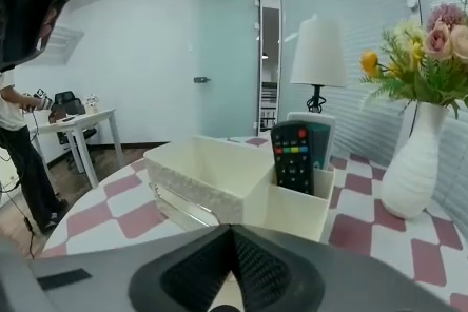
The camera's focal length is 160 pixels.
Of the two, the lamp at x=319, y=64 and the black remote at x=291, y=138, the one nearest the camera is the black remote.
A gripper closing on the black remote at x=291, y=138 needs an opening of about 1.7 inches.
